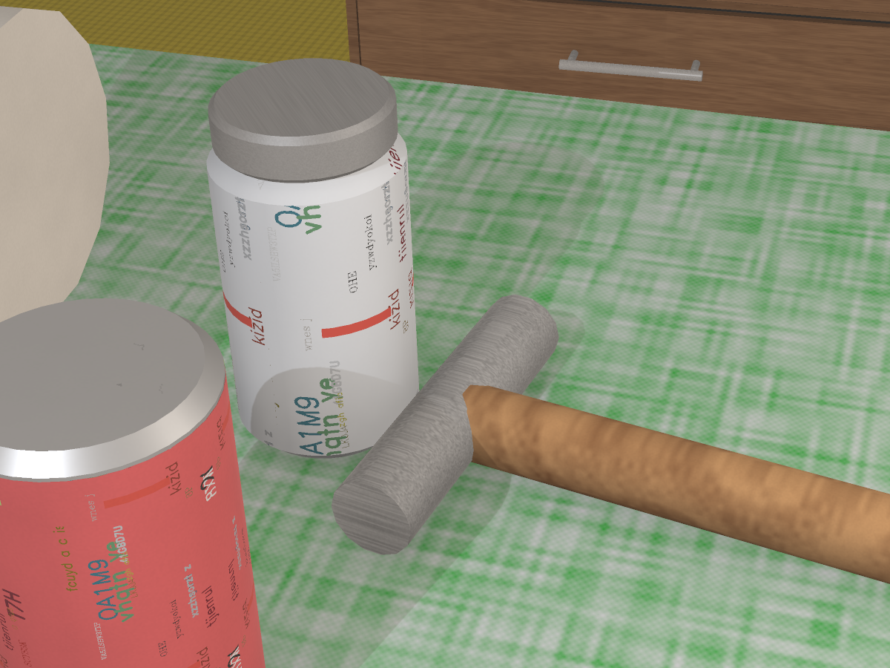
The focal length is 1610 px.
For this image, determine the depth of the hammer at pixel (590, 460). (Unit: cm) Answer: approximately 48.8 cm
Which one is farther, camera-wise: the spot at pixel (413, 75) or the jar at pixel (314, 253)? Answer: the spot at pixel (413, 75)
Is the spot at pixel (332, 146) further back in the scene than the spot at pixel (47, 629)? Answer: yep
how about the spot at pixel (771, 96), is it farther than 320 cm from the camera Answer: nope
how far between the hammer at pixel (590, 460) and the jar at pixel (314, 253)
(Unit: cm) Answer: approximately 10.4 cm
